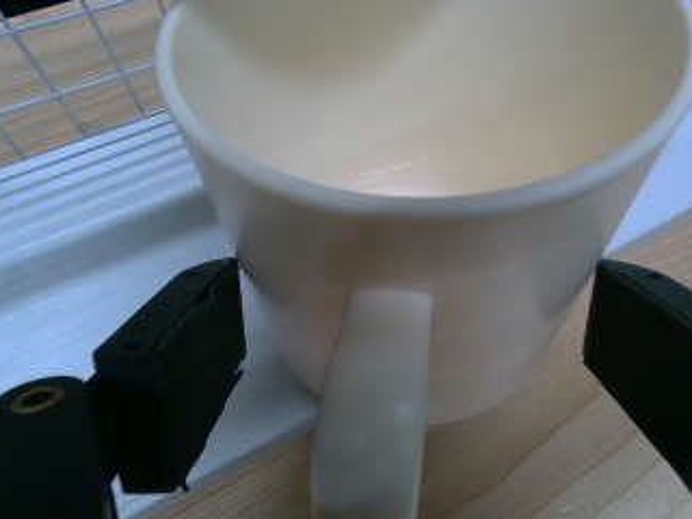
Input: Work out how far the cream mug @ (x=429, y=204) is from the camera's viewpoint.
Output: 5.1 centimetres
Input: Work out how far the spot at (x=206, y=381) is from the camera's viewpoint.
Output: 8.1 centimetres
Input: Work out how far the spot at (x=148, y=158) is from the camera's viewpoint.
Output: 19.2 centimetres
